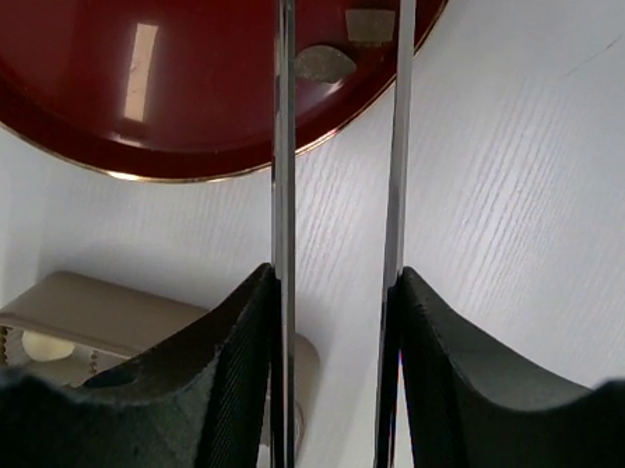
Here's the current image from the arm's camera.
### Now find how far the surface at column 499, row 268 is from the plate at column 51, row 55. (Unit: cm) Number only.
27.1

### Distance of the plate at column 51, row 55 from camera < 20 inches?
yes

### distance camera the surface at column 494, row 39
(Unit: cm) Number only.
26.2

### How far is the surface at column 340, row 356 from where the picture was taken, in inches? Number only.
13.4

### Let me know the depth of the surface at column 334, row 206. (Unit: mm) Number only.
306

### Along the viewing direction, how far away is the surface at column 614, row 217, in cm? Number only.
28.5

